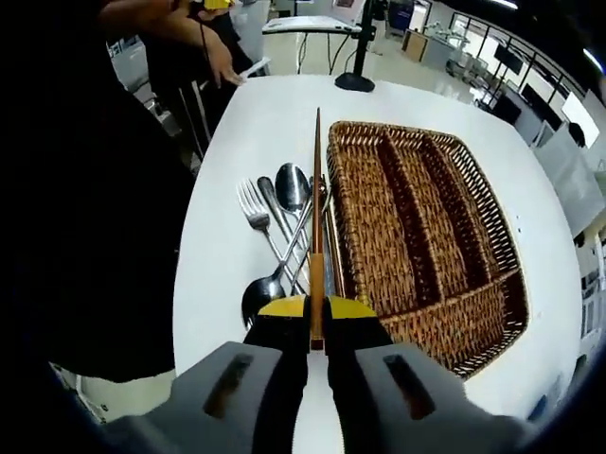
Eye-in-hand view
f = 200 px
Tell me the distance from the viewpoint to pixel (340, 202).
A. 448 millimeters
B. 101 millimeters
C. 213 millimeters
C.
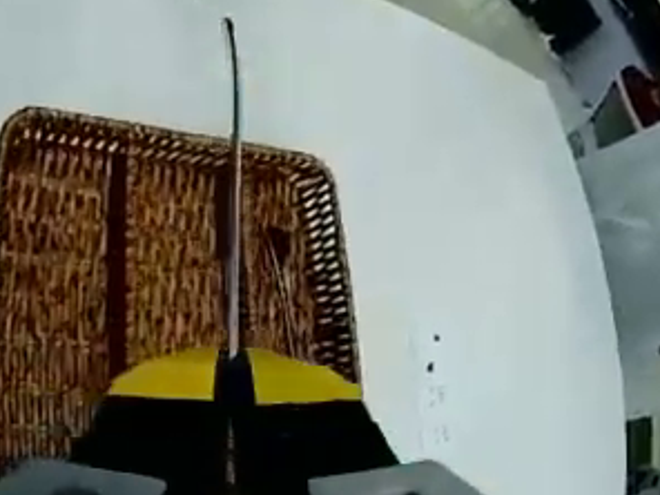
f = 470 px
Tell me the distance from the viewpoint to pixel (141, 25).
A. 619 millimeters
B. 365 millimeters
B.
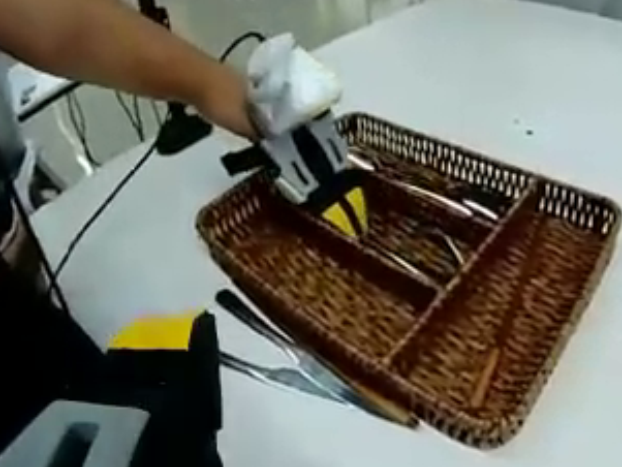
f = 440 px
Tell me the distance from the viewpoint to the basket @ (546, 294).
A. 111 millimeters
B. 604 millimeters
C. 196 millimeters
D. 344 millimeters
D.
